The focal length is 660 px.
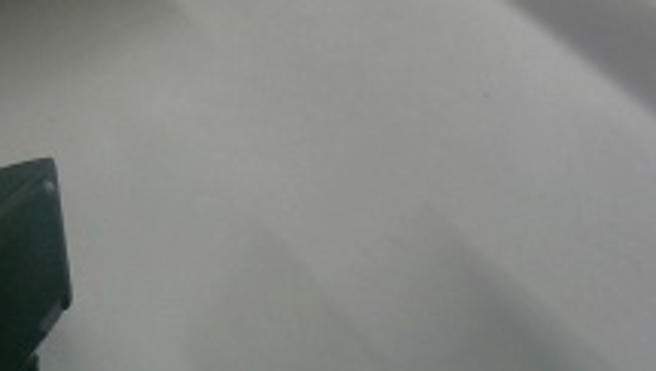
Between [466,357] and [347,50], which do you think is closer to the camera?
[466,357]

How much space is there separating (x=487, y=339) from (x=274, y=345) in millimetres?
42

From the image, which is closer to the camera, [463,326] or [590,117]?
[463,326]

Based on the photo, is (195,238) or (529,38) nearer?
(195,238)

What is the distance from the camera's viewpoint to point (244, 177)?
140mm

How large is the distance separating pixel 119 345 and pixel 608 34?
13.4 centimetres

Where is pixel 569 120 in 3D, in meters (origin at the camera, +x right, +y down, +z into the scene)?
(0.056, -0.015, 0.154)

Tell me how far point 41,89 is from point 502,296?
0.355ft

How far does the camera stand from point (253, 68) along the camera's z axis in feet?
0.493

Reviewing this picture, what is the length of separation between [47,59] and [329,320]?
85mm

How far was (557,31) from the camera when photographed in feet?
0.535

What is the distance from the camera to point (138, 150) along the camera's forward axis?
0.459ft

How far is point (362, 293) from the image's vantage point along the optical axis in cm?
13.4

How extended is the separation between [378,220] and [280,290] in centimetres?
2.5

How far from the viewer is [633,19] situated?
16.7 cm

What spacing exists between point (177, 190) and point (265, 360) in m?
0.039

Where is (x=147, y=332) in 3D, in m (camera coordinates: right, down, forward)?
(-0.034, 0.028, 0.126)

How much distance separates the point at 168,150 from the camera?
14.1 centimetres

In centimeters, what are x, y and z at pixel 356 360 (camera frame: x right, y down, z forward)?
(0.5, 3.3, 12.9)

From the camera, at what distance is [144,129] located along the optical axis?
0.142 meters

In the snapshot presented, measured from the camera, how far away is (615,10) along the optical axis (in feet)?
0.550
